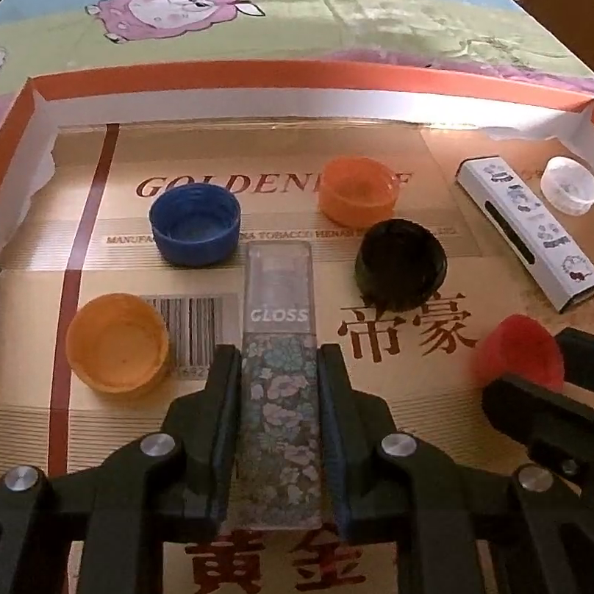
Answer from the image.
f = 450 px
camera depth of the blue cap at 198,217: 0.151 m
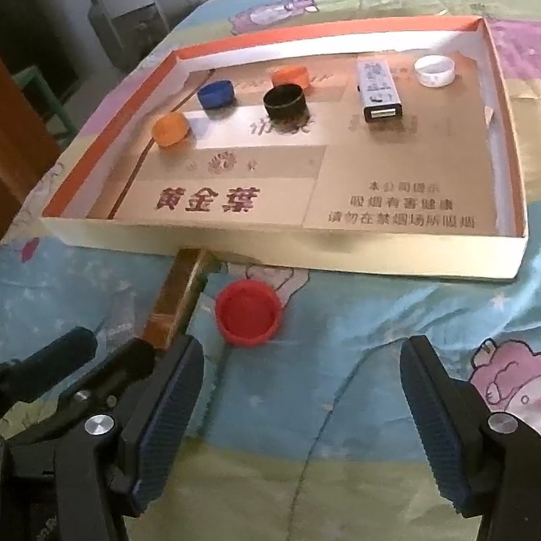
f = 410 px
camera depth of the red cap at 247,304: 0.189 m
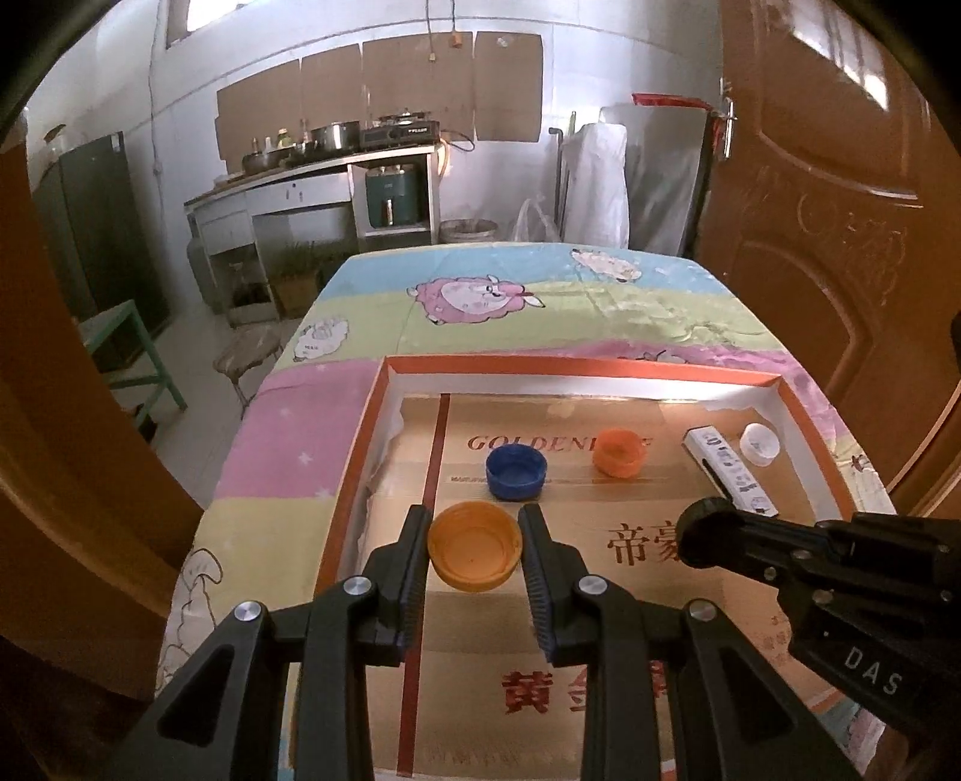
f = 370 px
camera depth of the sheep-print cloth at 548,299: 0.347 m
